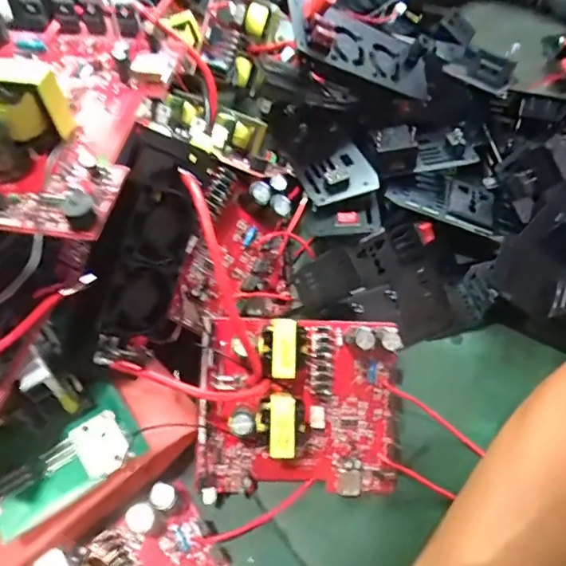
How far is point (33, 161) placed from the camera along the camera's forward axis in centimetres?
20.0

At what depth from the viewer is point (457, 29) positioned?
1.845ft

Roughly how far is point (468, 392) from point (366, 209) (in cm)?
15.7

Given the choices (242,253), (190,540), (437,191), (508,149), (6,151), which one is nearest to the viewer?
(6,151)

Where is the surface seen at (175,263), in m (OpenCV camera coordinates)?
(-0.061, -0.011, 0.273)

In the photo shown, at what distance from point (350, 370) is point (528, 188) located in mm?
222

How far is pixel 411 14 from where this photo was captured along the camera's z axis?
1.834 ft

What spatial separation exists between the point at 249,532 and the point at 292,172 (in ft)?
0.88

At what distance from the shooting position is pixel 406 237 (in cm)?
40.0

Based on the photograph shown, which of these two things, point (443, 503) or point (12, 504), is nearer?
point (12, 504)

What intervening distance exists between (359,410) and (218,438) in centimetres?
9.3

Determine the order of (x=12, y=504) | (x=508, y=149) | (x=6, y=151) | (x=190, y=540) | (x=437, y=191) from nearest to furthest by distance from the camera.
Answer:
(x=6, y=151)
(x=12, y=504)
(x=190, y=540)
(x=437, y=191)
(x=508, y=149)

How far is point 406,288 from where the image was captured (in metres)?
0.37

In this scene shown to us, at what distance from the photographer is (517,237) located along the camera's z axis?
386mm

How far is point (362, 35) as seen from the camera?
0.39 m

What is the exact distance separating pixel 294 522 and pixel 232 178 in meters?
0.23

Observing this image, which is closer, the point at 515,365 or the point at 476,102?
the point at 515,365

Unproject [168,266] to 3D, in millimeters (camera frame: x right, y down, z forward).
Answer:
(-63, -9, 267)

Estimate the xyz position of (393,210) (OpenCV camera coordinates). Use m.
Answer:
(0.092, -0.060, 0.399)

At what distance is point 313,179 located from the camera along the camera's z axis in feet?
1.25

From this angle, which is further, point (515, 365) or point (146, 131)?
point (515, 365)

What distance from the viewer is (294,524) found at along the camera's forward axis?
30.5 centimetres

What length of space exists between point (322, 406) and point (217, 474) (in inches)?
3.14
